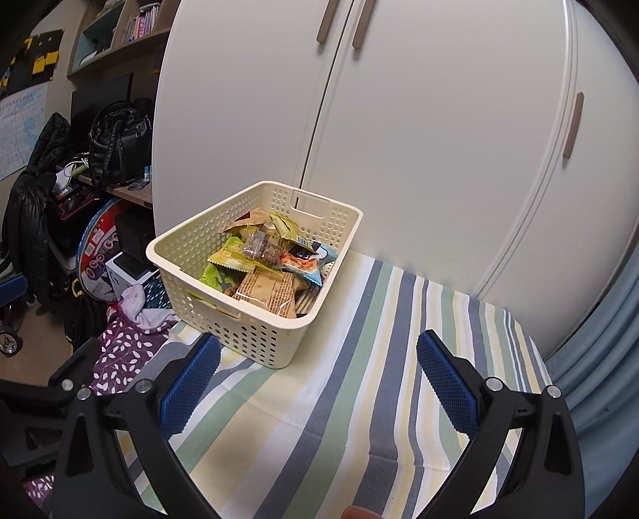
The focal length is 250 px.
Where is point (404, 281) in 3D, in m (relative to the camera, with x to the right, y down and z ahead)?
(0.170, 0.034, 0.470)

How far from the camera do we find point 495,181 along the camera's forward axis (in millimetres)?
349

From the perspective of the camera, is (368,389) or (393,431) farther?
(368,389)

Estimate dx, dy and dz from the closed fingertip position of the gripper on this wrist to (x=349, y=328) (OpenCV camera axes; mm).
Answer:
(41, 54, 212)

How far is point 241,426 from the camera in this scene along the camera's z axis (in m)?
0.167

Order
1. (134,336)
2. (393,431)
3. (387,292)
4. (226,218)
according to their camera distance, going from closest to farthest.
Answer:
(393,431)
(226,218)
(387,292)
(134,336)

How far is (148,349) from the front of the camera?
0.577 m

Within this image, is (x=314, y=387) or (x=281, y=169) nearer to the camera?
(x=314, y=387)

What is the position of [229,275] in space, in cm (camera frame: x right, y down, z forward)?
(-10.8, 1.3, 28.0)

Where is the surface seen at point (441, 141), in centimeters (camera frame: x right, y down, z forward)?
(21.2, -21.4, 35.0)

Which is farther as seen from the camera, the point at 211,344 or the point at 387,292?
the point at 387,292

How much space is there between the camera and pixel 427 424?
0.762ft

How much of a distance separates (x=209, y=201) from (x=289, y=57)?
1.245ft

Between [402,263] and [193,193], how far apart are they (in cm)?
52.5

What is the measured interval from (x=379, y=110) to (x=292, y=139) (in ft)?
0.559

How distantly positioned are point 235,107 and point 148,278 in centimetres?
65.9

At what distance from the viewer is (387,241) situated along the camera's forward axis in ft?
1.575

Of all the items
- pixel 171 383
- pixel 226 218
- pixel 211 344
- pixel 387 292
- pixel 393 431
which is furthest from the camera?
pixel 387 292

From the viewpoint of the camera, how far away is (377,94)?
33.8cm

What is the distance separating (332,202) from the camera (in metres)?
0.424

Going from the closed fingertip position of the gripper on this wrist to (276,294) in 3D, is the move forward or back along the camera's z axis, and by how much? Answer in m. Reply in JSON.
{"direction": "forward", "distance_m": 0.112}

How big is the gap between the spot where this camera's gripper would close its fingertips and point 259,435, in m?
0.124

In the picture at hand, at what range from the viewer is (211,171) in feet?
1.644

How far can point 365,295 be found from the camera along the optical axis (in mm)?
407

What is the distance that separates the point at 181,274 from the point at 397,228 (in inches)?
15.31

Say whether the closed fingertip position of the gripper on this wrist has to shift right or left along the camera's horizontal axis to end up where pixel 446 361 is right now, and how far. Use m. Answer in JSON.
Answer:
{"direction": "right", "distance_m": 0.047}

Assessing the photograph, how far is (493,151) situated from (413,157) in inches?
6.22
